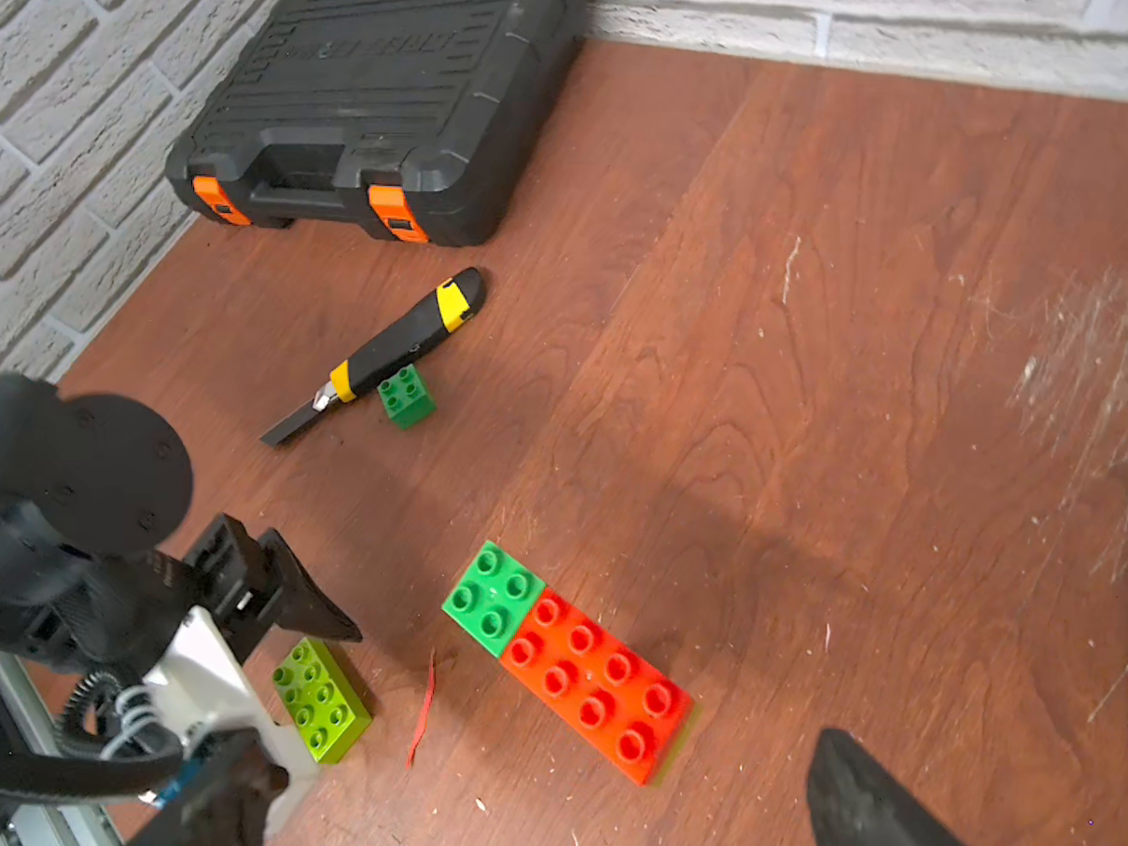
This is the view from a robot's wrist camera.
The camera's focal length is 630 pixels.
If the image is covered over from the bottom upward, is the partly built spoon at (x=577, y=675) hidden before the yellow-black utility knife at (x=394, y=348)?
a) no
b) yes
b
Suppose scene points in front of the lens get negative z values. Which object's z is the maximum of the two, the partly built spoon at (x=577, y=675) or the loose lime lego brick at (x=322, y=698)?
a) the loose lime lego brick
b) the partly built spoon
b
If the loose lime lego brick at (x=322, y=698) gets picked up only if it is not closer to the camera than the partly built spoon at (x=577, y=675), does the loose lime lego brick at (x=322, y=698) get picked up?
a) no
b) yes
b
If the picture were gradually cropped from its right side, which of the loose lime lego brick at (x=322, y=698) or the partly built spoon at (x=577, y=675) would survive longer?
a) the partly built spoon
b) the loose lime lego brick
b
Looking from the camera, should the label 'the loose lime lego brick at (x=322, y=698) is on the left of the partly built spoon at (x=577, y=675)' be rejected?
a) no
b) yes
a
